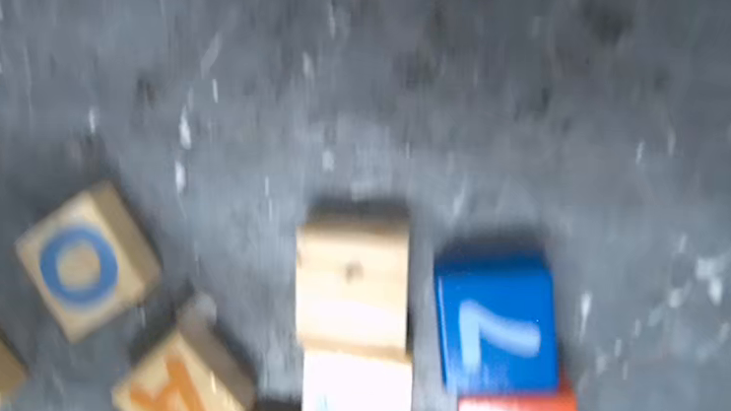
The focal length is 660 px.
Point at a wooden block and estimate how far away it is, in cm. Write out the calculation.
Position in the image: (355, 254)
Edges: (350, 348), (354, 221)
Apparent size = sqrt((354 - 350)^2 + (348 - 221)^2) = 127 px
Actual size: about 3.2 cm
Depth = focal length * actual size / apparent size = 660 * 3.2 / 127 = 16.6 cm
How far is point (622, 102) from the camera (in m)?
0.168
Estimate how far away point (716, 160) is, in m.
0.167
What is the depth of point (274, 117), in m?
0.185
